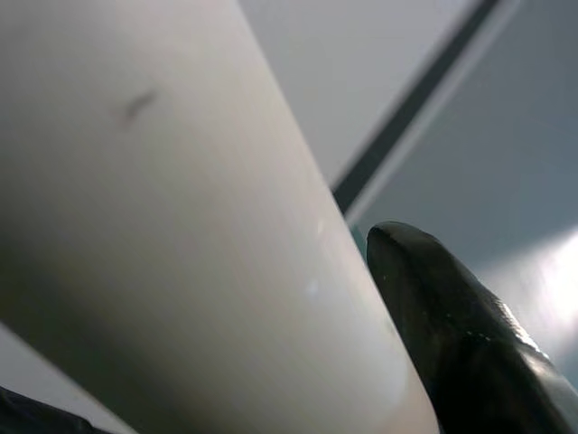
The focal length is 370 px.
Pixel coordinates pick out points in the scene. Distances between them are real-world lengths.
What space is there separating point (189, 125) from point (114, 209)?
1.6 cm

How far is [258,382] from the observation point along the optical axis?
0.061m

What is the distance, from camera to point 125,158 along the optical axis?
0.163ft

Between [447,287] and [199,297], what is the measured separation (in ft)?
0.139

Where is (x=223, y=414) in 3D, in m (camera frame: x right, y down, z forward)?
(-0.011, 0.035, 0.063)

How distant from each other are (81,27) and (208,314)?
4.3 centimetres

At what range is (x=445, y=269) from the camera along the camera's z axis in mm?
68

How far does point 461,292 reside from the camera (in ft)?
0.209

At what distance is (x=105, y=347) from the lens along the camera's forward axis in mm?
59

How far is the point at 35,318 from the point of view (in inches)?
2.24

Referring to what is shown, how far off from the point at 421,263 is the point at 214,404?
0.150 ft

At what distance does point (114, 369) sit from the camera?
0.061 metres

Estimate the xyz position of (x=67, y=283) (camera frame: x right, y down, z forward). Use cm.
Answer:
(-3.2, 1.0, 5.3)

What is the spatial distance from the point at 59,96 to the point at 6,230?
20 mm

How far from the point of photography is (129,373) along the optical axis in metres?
0.061

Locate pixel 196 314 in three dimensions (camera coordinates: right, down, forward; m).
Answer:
(-0.014, 0.016, 0.056)

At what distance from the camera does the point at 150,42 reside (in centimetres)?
5.2
